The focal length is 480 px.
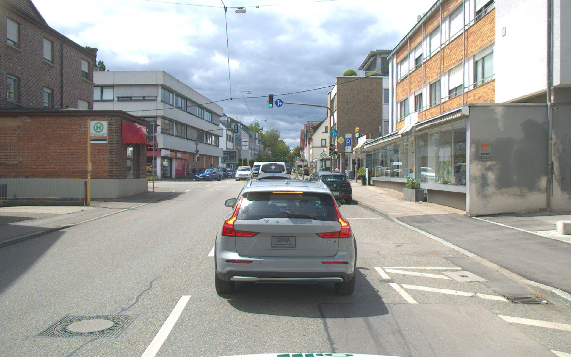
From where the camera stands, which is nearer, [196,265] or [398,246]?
[196,265]

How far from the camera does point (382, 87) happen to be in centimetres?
5332

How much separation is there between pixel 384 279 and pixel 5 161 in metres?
22.8

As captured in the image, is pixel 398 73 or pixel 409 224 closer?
pixel 409 224

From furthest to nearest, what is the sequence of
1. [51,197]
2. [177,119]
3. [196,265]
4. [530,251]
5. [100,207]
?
1. [177,119]
2. [51,197]
3. [100,207]
4. [530,251]
5. [196,265]

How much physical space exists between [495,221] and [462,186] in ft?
8.38

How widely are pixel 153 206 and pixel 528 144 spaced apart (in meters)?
15.1

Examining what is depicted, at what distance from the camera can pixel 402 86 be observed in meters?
34.8

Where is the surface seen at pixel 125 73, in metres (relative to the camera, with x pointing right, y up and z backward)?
(-19.56, 11.65, -57.17)

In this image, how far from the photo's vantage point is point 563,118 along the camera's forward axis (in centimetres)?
1526

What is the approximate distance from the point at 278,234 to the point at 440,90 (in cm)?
2243

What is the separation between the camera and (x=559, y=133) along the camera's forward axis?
15283 mm

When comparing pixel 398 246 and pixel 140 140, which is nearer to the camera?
pixel 398 246

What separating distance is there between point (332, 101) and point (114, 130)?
41.9 m

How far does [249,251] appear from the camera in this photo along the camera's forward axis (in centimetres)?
561

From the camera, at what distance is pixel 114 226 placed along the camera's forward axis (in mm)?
14256

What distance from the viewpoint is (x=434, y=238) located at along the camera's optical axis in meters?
11.8

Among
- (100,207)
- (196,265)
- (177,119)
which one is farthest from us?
(177,119)

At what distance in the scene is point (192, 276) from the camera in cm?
742

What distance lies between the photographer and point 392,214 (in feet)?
53.2

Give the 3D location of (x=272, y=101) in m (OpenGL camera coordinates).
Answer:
(-1.35, 5.30, -36.02)

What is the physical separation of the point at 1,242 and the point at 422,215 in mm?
11854

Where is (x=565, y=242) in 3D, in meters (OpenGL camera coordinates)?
(5.81, -1.35, -10.14)
